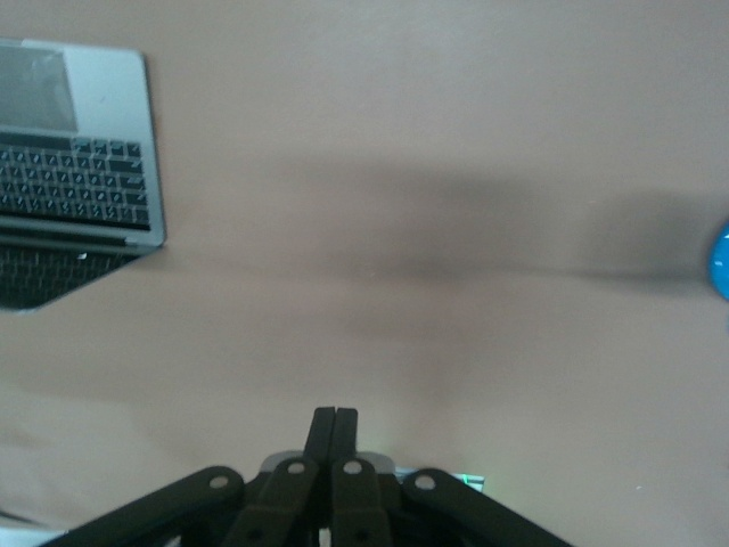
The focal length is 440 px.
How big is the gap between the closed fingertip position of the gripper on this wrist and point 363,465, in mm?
47

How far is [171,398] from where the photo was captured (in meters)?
0.64

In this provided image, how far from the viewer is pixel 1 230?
541 mm

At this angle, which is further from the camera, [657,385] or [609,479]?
[609,479]

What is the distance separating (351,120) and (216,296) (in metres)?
0.28

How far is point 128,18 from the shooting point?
1.436 feet

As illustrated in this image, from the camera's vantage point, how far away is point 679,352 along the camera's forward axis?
1.766 feet

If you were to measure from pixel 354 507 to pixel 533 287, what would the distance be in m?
0.47

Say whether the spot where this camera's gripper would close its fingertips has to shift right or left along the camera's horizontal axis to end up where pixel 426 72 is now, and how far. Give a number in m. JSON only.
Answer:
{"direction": "right", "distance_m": 0.070}

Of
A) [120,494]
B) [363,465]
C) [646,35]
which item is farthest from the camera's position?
[120,494]

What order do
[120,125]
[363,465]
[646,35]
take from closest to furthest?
[363,465], [646,35], [120,125]

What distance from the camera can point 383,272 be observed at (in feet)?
1.73

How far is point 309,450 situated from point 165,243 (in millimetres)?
473

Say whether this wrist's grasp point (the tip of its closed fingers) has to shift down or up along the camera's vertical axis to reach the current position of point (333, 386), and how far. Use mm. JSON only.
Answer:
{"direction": "down", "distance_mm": 93}

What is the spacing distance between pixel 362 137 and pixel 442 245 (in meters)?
0.15

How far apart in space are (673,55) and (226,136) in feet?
1.48

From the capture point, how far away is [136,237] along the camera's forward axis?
1.726ft

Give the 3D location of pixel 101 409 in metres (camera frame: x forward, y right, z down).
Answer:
(0.656, -0.398, 0.202)

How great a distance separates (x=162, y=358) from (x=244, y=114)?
0.35 m

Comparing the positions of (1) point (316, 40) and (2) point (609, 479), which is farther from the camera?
(2) point (609, 479)

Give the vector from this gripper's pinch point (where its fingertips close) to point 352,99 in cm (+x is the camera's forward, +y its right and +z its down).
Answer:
(28.8, -0.4, -24.0)

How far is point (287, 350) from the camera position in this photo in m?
0.58

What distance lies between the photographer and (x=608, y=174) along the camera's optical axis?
0.46 metres

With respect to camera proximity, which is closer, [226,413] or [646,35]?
[646,35]

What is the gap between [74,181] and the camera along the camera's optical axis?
50.4 cm

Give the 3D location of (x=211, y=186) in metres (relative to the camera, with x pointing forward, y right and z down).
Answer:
(0.501, -0.178, -0.101)

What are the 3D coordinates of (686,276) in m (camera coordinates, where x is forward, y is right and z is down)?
(0.498, 0.364, 0.001)
